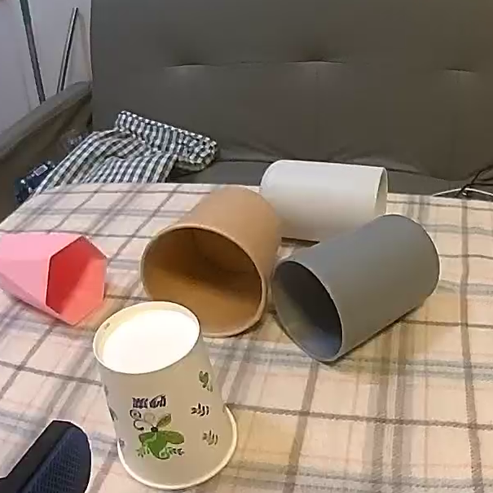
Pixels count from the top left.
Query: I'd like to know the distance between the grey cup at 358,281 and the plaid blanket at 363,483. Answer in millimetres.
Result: Roughly 117 mm in a straight line.
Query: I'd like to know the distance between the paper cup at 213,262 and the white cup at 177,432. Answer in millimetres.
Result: Roughly 196 mm in a straight line.
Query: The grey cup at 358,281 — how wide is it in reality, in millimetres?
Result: I'd put it at 65 mm.
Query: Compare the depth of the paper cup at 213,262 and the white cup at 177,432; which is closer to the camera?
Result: The white cup is in front.
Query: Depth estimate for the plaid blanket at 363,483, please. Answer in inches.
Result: The depth is 10 in.
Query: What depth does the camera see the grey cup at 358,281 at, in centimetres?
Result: The grey cup at 358,281 sits about 30 cm away.
